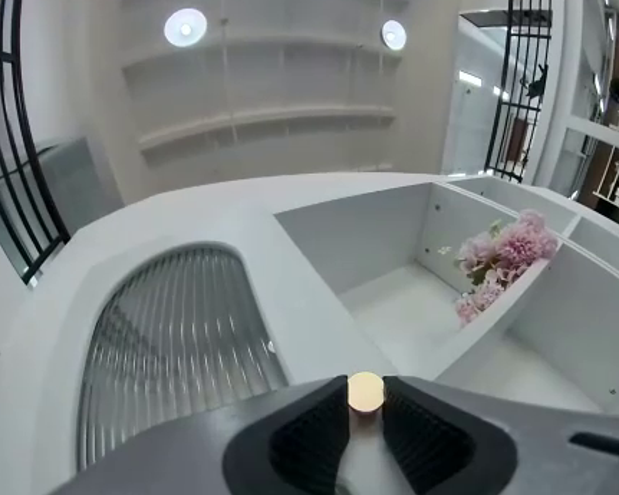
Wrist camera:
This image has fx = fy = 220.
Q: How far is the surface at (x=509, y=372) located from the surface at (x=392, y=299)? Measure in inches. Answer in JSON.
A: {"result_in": 11.7}
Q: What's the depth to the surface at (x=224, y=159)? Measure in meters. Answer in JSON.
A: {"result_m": 4.020}
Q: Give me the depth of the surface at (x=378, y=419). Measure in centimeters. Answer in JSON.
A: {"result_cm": 9.6}
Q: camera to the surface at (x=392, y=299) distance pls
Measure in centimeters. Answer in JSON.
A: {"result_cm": 46.8}
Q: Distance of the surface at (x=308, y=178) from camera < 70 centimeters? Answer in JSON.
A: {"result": false}
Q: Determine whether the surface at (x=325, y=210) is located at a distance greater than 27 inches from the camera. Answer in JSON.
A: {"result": false}
